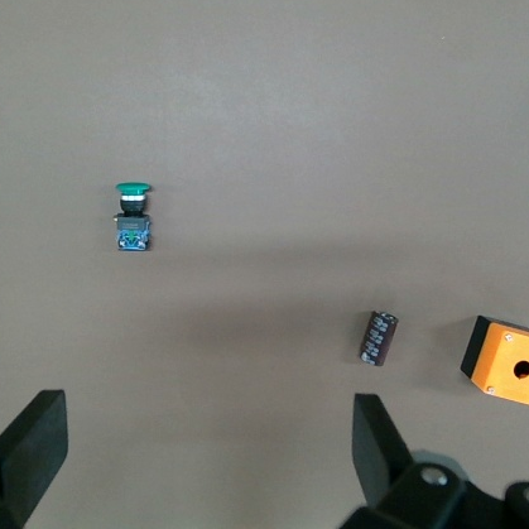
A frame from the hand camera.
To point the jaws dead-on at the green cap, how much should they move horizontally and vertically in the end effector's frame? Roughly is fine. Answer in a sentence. To line the gripper up with the green cap, it should move 12 centimetres left and 6 centimetres up.
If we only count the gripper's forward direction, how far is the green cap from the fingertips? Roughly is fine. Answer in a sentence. Along the gripper's pointing direction, the green cap lies ahead of the fingertips by 42 centimetres.
